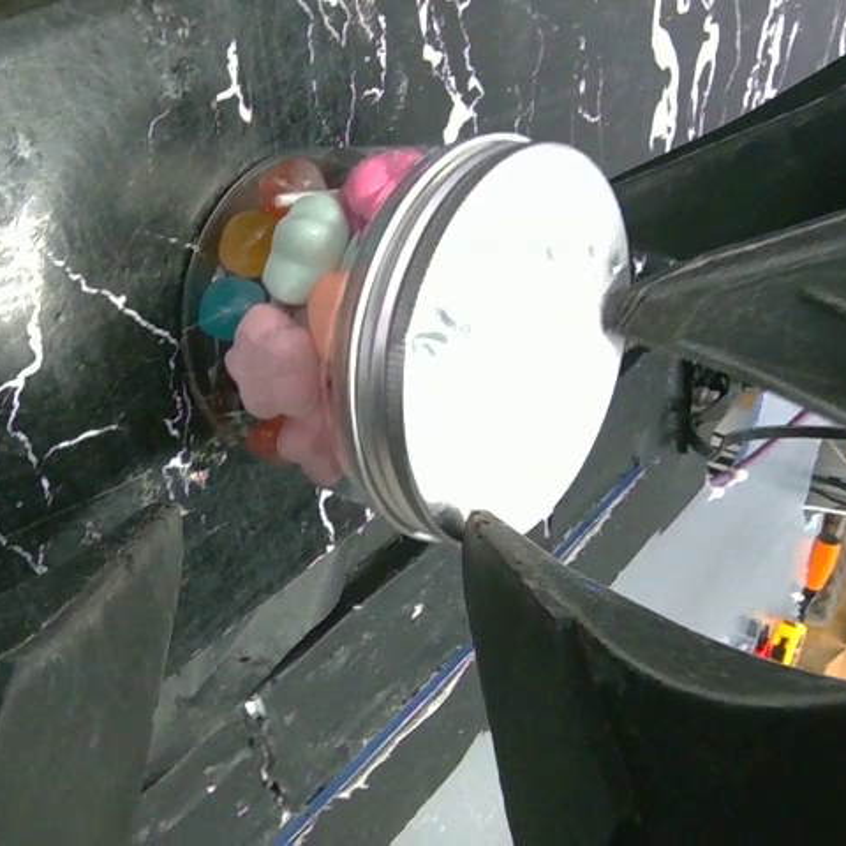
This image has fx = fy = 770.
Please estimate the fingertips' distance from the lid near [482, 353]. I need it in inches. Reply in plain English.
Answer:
Measured from the fingertips, the lid near [482, 353] is 1.8 inches away.
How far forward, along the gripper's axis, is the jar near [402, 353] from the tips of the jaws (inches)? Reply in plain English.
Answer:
Moving straight along its axis, the tool tip reaches the level of the jar near [402, 353] after 0.3 inches.
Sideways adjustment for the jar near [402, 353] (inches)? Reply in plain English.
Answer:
The lateral offset of the jar near [402, 353] from the gripper fingertips is 0.6 inches to the right.
